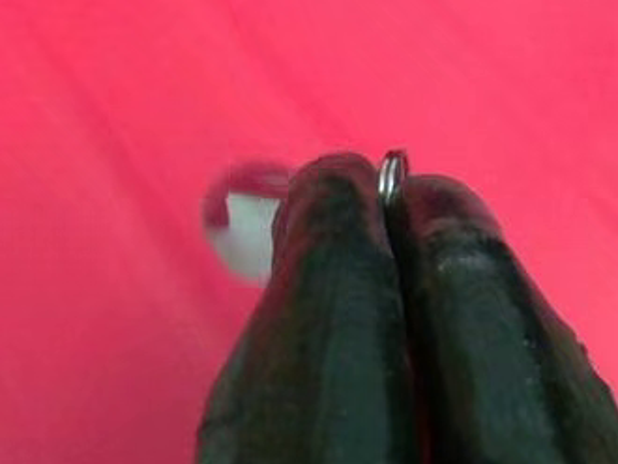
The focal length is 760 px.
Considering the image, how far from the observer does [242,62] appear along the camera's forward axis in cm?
18.9

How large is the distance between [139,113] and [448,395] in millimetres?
141

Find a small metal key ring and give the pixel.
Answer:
(390, 174)

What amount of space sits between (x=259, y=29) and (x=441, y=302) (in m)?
0.141

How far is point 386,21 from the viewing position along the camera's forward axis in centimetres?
19.2

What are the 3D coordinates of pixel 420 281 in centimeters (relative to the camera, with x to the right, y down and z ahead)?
(1.0, 0.5, 7.0)

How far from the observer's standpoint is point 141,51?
0.192 metres

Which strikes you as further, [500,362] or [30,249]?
[30,249]

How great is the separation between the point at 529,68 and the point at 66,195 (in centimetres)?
11.7

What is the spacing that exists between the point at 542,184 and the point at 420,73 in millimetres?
41

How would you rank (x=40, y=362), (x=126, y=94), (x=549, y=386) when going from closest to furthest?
(x=549, y=386), (x=40, y=362), (x=126, y=94)

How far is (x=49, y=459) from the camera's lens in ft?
0.499

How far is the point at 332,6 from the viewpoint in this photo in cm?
19.5

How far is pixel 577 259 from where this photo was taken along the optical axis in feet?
0.540

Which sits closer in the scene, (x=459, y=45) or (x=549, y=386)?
(x=549, y=386)

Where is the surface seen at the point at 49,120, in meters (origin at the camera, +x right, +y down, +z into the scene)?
(-0.063, -0.027, 0.185)

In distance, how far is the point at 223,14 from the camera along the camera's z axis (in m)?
0.195

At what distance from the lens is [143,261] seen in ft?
0.555
